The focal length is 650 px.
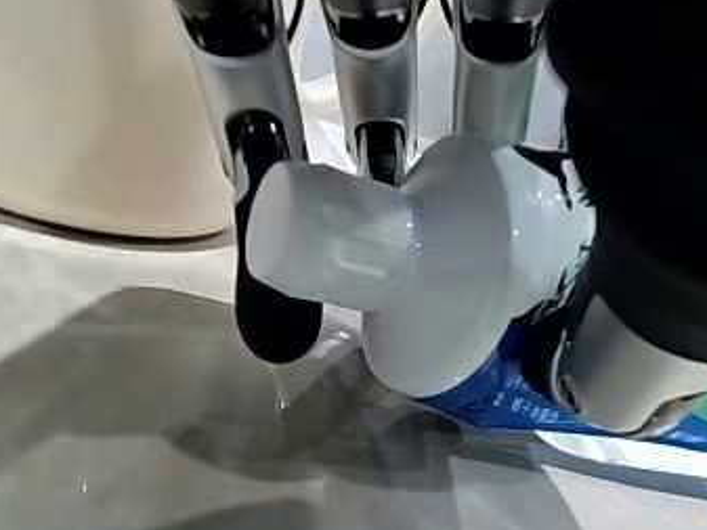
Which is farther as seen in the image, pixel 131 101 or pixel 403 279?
pixel 131 101

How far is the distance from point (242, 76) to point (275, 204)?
1.12 inches

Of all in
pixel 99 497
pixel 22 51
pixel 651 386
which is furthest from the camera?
pixel 22 51

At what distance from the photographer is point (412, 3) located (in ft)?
0.496

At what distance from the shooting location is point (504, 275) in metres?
0.121

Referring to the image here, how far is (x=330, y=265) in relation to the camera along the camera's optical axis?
120 mm

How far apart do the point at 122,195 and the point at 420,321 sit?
12.5cm

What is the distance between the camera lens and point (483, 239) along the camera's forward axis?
122mm

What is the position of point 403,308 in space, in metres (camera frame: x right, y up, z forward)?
(0.010, -0.009, 0.128)

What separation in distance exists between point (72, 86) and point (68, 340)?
0.079 meters

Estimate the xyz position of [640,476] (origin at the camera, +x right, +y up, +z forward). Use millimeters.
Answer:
(75, -56, 160)

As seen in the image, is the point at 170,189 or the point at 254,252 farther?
the point at 170,189

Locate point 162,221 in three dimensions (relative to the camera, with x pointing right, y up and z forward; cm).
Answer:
(-5.9, 1.3, 22.3)

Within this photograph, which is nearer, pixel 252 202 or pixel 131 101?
pixel 252 202

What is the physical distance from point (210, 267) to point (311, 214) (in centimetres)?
11.0

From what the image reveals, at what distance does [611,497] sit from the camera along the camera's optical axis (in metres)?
0.152

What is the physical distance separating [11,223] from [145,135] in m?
0.046

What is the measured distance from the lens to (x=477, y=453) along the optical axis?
0.157 meters

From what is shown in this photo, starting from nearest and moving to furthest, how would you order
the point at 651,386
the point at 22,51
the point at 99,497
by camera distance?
the point at 651,386 → the point at 99,497 → the point at 22,51

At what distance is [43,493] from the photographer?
132 millimetres

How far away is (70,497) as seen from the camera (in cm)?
13.2

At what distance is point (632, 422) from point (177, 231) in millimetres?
160

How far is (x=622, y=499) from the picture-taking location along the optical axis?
5.97 inches
